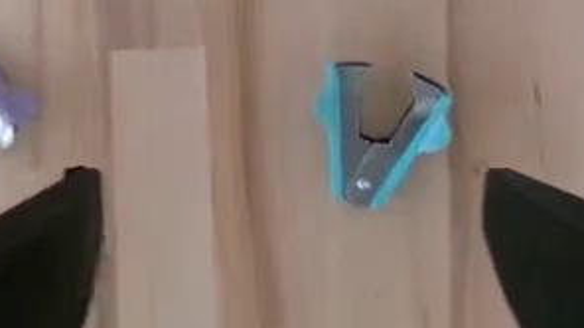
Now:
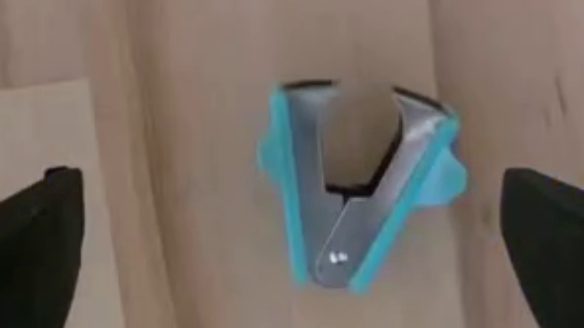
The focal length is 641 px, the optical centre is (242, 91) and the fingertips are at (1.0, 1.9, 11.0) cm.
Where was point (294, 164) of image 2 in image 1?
[339, 118]
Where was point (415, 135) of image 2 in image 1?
[421, 106]
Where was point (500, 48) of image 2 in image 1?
[494, 50]
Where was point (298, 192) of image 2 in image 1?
[340, 138]
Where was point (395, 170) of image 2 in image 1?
[405, 129]
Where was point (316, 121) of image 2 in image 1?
[356, 90]
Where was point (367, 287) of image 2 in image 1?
[383, 207]
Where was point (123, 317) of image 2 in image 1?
[212, 213]
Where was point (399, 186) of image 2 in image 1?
[407, 140]
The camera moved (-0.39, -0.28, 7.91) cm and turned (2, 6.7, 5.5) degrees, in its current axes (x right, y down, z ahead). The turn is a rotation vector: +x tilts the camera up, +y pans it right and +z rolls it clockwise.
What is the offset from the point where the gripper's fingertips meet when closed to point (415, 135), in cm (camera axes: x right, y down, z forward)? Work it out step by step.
Match in image 1: (421, 106)
Lens distortion: small
Without the rotation = (421, 106) rotated by (-2, -6.7, -5.5) degrees = (344, 114)
Parallax in x = 344 - 415 = -71 px
Pixels from centre = 344 - 242 = 102 px
Depth = (focal length × move right - pixels from centre × move ahead) / parallax = (641 × (-0.39) - 102 × 7.91) / (-71) = (-249.99 - 806.82) / (-71) = -1056.81 / (-71) = 14.9 cm
Right of the camera = (x - centre x) × depth / focal length = (415 - 242) × 14.9 / 641 = 4.0 cm
Down from the camera = (y - centre y) × depth / focal length = (135 - 91) × 14.9 / 641 = 1.0 cm
Offset = (right, down, depth) - fingertips = (4.0, 1.0, 14.9) - (1.0, 1.9, 11.0) = (3.0, -0.9, 3.9) cm
Between the fingers? no
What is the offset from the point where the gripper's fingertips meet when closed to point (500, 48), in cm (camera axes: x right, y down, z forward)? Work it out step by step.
Match in image 1: (494, 50)
Lens distortion: small
Without the rotation = (494, 50) rotated by (-2, -6.7, -5.5) degrees = (407, 54)
Parallax in x = 407 - 500 = -93 px
Pixels from centre = 407 - 242 = 165 px
Depth = (focal length × move right - pixels from centre × move ahead) / parallax = (641 × (-0.39) - 165 × 7.91) / (-93) = (-249.99 - 1305.15) / (-93) = -1555.14 / (-93) = 16.7 cm
Right of the camera = (x - centre x) × depth / focal length = (500 - 242) × 16.7 / 641 = 6.7 cm
Down from the camera = (y - centre y) × depth / focal length = (48 - 91) × 16.7 / 641 = -1.1 cm
Offset = (right, down, depth) - fingertips = (6.7, -1.1, 16.7) - (1.0, 1.9, 11.0) = (5.7, -3.0, 5.7) cm
Between the fingers? no
